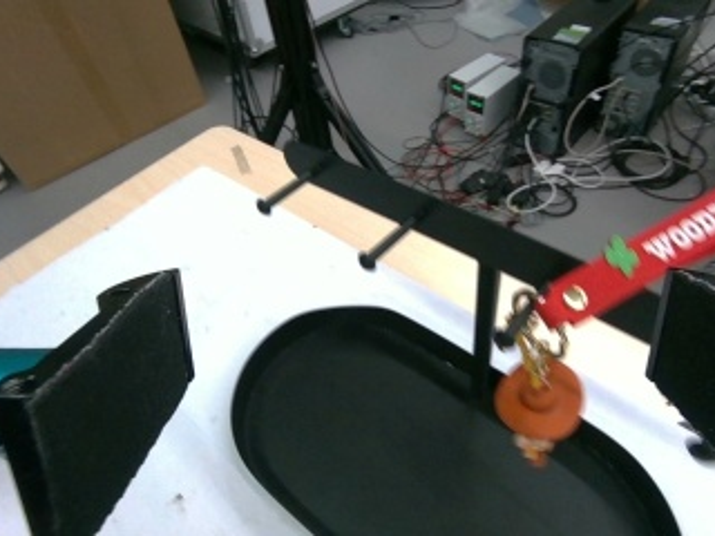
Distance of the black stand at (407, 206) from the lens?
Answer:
0.23 m
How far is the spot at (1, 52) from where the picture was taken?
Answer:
1.47 m
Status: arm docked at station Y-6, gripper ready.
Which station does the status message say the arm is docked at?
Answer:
The arm is docked at station Y-6.
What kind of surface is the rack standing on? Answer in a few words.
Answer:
A light wooden table with a white covering
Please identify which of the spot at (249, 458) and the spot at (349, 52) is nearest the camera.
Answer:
The spot at (249, 458)
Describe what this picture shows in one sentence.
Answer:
A red strap with a small orange-brown figure on a metal clasp hangs by a black rack with pegs and an oval tray, seen between two dark gripper jaws, with electronics and tangled cables on the floor behind.
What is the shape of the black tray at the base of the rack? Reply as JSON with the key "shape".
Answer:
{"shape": "elongated oval"}
